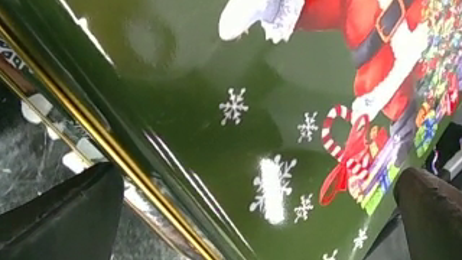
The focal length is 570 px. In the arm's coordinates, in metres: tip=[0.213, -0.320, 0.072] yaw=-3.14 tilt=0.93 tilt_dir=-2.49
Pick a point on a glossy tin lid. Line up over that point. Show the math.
Glossy tin lid: pixel (136, 32)
Where the gripper would land: (260, 182)
Error right in the image ≈ -0.041 m
Error up in the image ≈ 0.048 m
Image right, in the arm's axes = (cos(yaw), sin(yaw)) = (cos(-3.14), sin(-3.14)) = (-1.000, -0.002)
Image up, in the arm's axes = (-sin(yaw), cos(yaw)) = (0.002, -1.000)
Move = error right * image right + error up * image up = -0.041 * (-1.000, -0.002) + 0.048 * (0.002, -1.000) = (0.041, -0.048) m
New position = tip + move = (0.213, -0.320) + (0.041, -0.048) = (0.254, -0.368) m
Length of the move = sqrt(0.041^2 + (-0.048)^2) = 0.063 m
Lined up before moving (within 0.02 m)? 0.063 >= 0.02, so no
